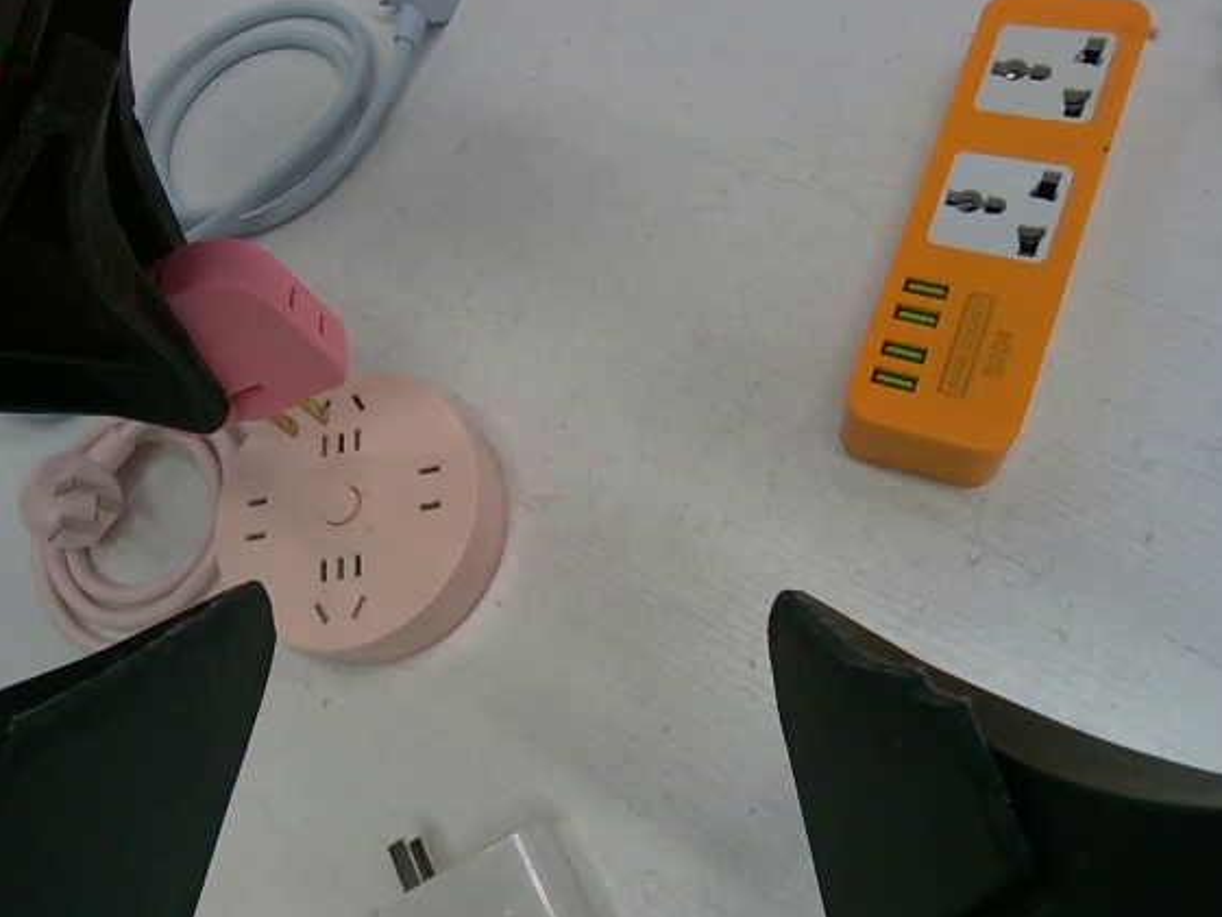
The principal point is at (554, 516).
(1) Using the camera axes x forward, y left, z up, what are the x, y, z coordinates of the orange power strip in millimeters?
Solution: [248, -119, 56]
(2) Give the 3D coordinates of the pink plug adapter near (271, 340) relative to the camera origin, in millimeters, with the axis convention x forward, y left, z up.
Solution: [230, 76, 47]
